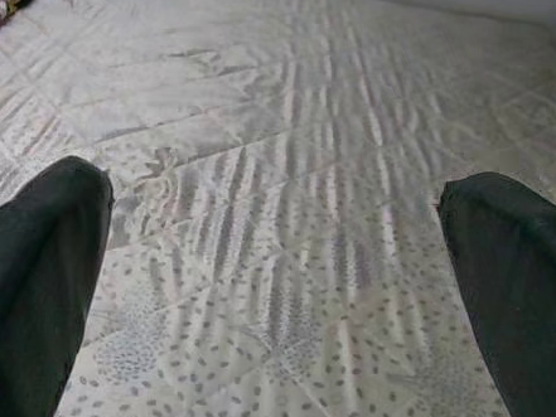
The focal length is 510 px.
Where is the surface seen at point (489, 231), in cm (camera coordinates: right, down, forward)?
(3.5, 0.4, 8.9)

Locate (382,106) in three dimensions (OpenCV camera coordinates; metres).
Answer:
(0.180, -0.177, 0.899)

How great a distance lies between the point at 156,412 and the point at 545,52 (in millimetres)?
1189

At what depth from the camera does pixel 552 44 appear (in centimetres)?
126.5

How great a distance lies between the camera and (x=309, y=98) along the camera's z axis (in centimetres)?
87.1

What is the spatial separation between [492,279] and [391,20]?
4.078ft

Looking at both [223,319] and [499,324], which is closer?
[499,324]

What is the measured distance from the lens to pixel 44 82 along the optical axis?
0.765m

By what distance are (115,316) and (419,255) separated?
359mm

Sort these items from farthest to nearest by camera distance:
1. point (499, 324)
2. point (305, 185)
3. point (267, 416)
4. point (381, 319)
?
point (305, 185) > point (381, 319) > point (267, 416) > point (499, 324)

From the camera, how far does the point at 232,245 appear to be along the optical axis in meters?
0.589

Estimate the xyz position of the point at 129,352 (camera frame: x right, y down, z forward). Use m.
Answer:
(-0.135, 0.130, 0.467)

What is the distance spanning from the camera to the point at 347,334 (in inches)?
20.89

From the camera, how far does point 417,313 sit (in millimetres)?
570

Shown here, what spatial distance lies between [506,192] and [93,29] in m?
0.980

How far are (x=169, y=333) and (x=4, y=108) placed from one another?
17.35 inches

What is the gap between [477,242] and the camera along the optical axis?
0.093m

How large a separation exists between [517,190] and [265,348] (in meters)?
0.434

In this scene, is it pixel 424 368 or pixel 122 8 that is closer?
pixel 424 368

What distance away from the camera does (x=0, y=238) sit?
0.065 metres

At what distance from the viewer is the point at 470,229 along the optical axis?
9.6 centimetres

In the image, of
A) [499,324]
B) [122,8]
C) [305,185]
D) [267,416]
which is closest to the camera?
[499,324]

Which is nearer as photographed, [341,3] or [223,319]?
[223,319]
